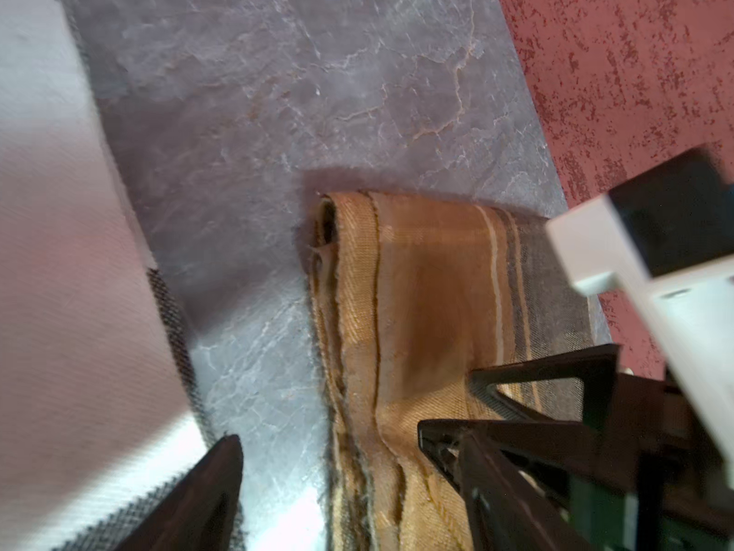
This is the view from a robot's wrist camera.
Prompt: depth check: pixel (152,155) vs pixel (595,59), which is farther
Response: pixel (595,59)

Prompt: farther from camera: pixel (143,384) or pixel (273,320)?
Response: pixel (273,320)

Prompt: From this vantage point, how far off is pixel (693,307), in centimetres?
Response: 10.6 cm

